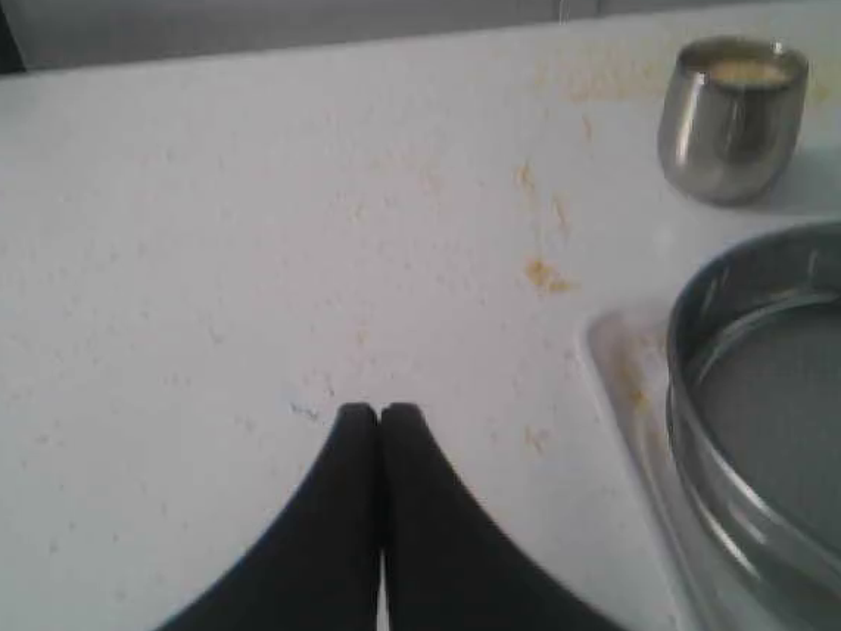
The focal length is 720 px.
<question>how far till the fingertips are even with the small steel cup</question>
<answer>0.294 m.</answer>
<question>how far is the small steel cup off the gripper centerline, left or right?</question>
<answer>0.193 m to the right.</answer>
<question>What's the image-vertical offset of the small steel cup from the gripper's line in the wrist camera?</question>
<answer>0.007 m up.</answer>
